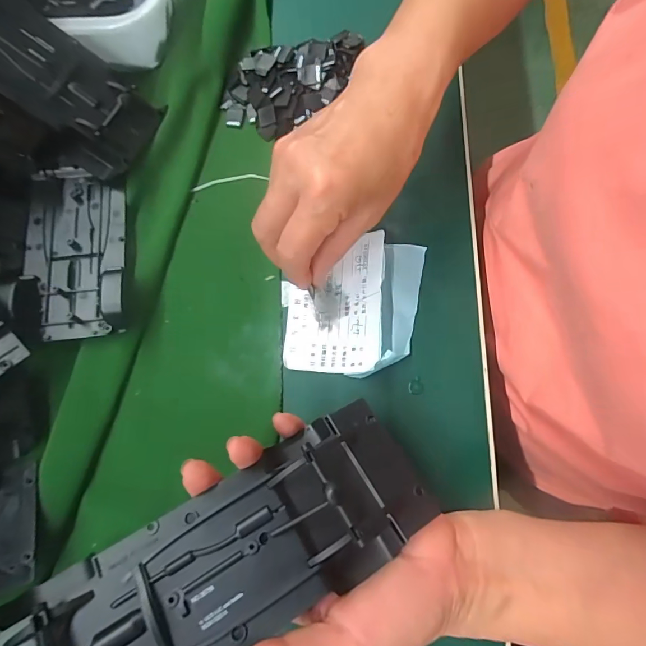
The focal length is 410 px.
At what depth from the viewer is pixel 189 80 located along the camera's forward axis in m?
0.323

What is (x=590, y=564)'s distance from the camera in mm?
215

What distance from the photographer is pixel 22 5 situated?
0.278 m

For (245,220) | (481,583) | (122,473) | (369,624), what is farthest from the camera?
(245,220)

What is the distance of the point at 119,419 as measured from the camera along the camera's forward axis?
0.914ft

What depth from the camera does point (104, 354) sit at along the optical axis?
27.7 cm

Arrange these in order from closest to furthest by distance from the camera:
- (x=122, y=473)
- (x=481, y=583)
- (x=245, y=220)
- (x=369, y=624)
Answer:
(x=369, y=624), (x=481, y=583), (x=122, y=473), (x=245, y=220)

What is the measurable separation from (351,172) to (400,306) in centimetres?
11.4

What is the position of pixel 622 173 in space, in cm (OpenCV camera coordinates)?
(13.6, -6.8, 18.5)

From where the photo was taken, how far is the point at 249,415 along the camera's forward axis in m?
0.274

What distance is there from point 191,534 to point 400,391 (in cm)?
15.0

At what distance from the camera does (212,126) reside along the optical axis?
33.6 cm

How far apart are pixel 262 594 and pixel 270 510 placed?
1.35 inches

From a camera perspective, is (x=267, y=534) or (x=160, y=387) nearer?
(x=267, y=534)

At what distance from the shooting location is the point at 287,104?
31.5 cm

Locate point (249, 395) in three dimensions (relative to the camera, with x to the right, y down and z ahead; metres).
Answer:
(-0.050, 0.050, 0.279)

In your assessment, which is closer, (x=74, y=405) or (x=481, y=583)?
(x=481, y=583)

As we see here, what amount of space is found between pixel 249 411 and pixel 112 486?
10.0 centimetres

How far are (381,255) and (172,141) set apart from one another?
187mm

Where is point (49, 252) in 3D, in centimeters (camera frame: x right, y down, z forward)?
(-19.6, -5.0, 29.1)

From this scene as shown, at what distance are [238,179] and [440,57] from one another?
0.556 ft

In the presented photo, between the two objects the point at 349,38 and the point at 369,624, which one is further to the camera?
the point at 349,38

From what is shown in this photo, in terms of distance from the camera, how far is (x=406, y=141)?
0.219 metres
